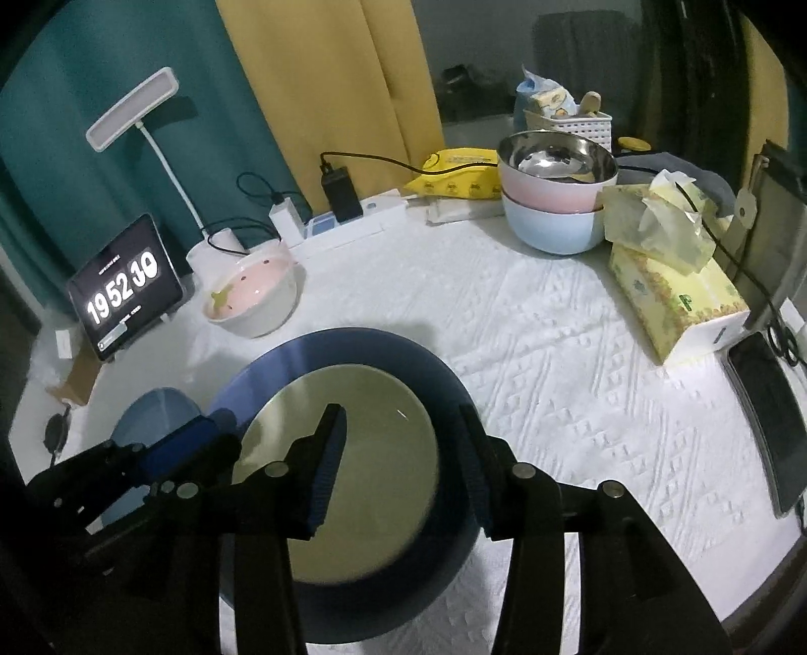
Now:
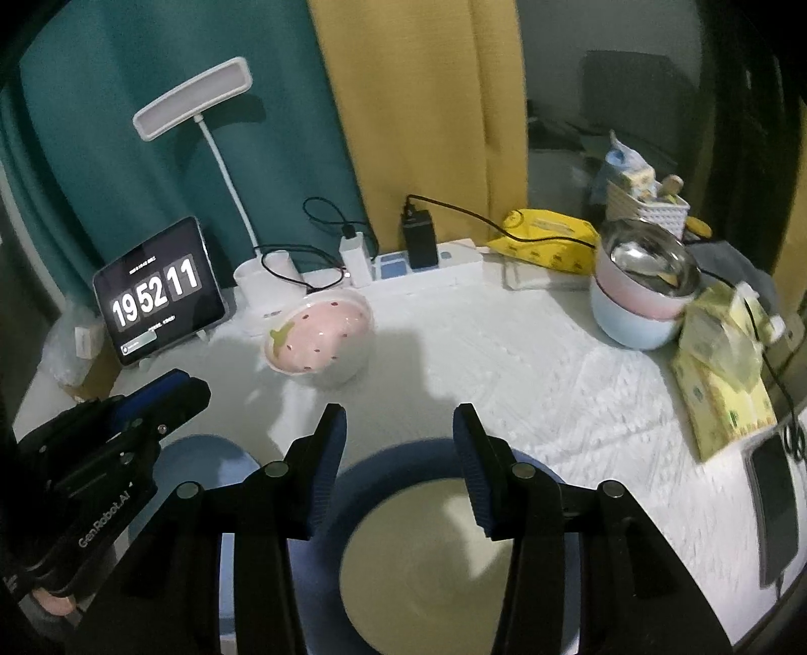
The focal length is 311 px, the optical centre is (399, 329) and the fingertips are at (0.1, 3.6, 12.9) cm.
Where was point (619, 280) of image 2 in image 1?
[524, 183]
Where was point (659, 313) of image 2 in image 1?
[570, 204]
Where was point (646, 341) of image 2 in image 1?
[571, 243]
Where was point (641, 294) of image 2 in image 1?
[547, 188]
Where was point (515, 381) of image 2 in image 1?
[433, 300]
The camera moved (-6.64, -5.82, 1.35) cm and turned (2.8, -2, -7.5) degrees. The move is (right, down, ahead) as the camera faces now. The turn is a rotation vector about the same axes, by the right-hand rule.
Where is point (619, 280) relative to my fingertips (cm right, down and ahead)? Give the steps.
Same point in image 1: (524, 183)
Lens distortion: too large to triangulate
Estimated depth ≈ 21.9 cm
Right of the camera ≈ 19.1 cm
Down from the camera ≈ -4.2 cm
Offset = (right, down, depth) - fingertips = (19.1, -4.2, 21.9) - (0.1, 3.6, 12.9) = (19.0, -7.8, 9.0) cm
Between the fingers? no
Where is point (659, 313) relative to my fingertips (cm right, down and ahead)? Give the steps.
Same point in image 1: (570, 204)
Lens distortion: too large to triangulate
Estimated depth ≈ 20.2 cm
Right of the camera ≈ 22.9 cm
Down from the camera ≈ -1.4 cm
Offset = (right, down, depth) - fingertips = (22.9, -1.4, 20.2) - (0.1, 3.6, 12.9) = (22.8, -5.0, 7.3) cm
Between the fingers? no
